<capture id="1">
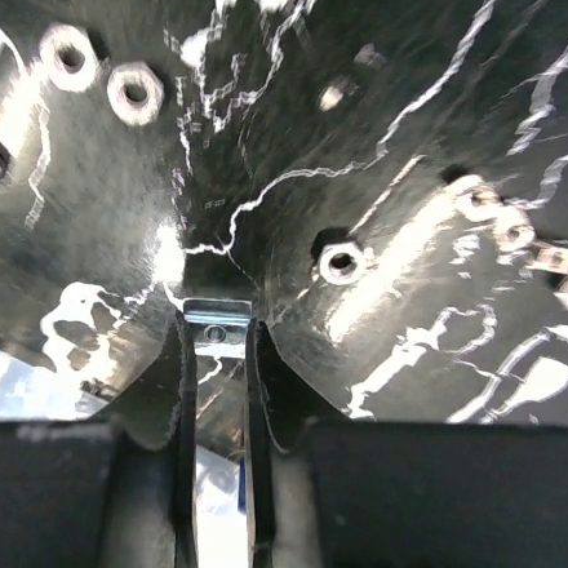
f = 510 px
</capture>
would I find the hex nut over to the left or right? Left
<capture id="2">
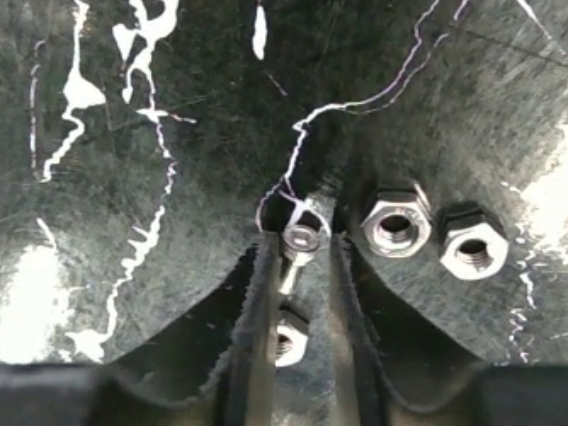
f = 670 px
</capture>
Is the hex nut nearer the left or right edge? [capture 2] Right
